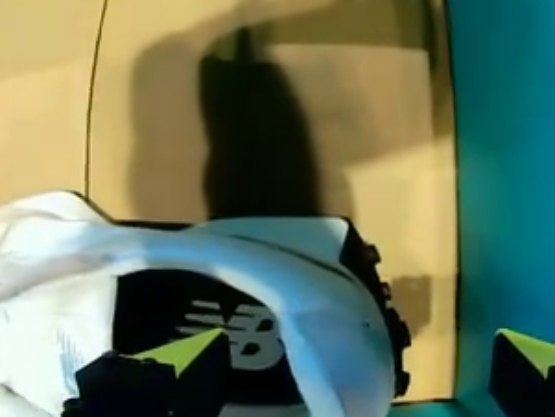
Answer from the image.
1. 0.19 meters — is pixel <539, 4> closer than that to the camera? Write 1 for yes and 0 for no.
1
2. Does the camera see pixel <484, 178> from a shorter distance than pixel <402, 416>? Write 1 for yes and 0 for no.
1
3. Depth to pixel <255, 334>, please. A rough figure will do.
0.16 meters
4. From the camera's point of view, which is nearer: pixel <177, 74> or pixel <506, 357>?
pixel <506, 357>
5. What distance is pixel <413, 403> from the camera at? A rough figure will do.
0.20 meters
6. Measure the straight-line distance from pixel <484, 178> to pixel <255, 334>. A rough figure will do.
0.12 meters
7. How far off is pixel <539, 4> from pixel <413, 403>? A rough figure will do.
0.21 meters
